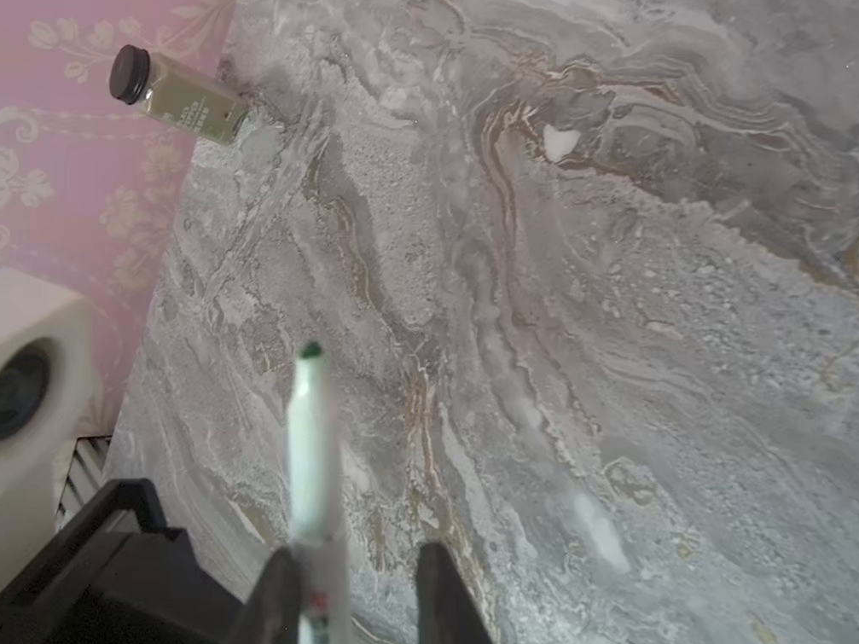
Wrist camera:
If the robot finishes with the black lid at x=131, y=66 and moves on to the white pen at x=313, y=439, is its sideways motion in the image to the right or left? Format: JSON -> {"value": "right"}
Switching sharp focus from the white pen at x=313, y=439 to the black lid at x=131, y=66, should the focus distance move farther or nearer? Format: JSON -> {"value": "farther"}
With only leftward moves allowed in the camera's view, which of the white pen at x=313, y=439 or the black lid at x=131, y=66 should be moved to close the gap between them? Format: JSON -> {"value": "the white pen"}
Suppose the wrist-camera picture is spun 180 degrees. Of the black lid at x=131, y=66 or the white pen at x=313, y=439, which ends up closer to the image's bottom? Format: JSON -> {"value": "the black lid"}
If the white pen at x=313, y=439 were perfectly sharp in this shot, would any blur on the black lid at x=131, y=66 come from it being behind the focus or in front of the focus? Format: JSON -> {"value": "behind the focus"}
